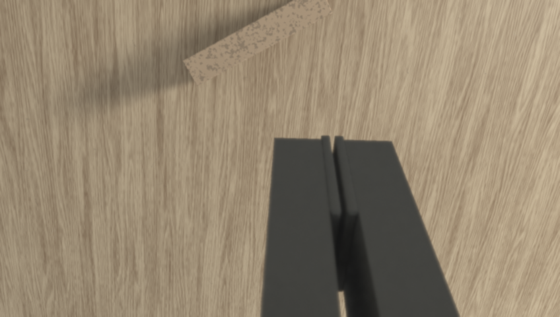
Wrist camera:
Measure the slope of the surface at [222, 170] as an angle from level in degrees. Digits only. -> 0
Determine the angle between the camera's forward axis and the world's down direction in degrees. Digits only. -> 19
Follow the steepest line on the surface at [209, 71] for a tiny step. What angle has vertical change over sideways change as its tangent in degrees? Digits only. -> 0
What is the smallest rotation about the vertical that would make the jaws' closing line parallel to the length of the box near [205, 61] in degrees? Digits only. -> 28
